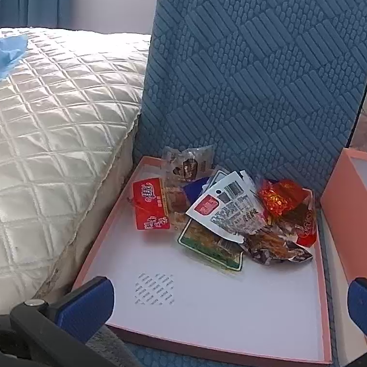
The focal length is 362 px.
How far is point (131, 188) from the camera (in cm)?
59.7
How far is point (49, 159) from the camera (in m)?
0.422
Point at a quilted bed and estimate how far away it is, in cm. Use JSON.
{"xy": [6, 163], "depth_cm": 38.7}
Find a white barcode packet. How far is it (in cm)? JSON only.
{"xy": [227, 210], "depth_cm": 55.1}
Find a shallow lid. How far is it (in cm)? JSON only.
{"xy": [232, 318], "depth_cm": 46.1}
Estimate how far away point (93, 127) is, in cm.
50.4
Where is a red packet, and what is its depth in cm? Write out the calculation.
Position in the image: (149, 202)
Edges: (133, 208), (166, 202)
Apparent size = √((166 - 133)² + (208 - 202)²) = 34 px
Actual size ≈ 5.3 cm
Distance from the camera = focal length × actual size / apparent size = 362 × 5.3 / 34 = 56.4 cm
